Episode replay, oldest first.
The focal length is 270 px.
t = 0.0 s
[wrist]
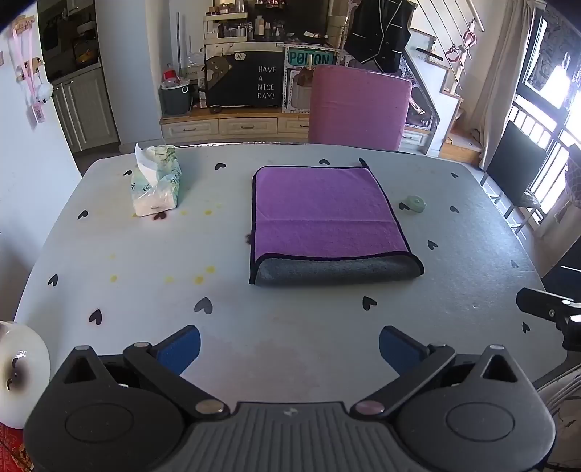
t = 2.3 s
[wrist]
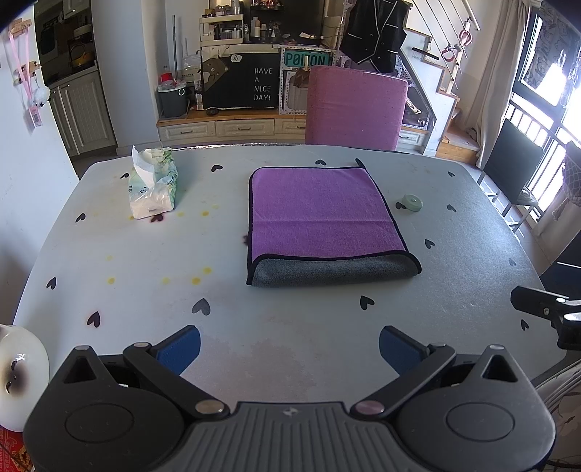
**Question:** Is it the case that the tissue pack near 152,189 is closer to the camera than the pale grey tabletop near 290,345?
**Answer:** No.

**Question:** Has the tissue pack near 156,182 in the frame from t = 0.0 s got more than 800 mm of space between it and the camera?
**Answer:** No.

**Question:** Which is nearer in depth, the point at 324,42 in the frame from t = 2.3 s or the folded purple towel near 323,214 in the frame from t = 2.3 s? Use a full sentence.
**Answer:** The closer one is the folded purple towel near 323,214 in the frame from t = 2.3 s.

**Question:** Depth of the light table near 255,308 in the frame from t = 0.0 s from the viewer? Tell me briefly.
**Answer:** Maybe 390 mm.

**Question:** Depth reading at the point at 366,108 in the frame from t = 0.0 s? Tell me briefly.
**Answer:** Maybe 1671 mm.

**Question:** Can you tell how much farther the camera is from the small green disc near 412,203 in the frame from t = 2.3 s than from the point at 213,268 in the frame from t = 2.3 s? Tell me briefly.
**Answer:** 125 mm behind.

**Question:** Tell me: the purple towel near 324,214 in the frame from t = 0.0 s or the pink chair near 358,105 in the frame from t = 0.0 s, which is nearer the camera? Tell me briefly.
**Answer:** The nearer one is the purple towel.

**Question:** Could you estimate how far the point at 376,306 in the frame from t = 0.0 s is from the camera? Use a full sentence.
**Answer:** The point at 376,306 in the frame from t = 0.0 s sits about 406 mm away.

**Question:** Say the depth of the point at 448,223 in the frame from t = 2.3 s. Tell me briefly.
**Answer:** Looks like 545 mm.

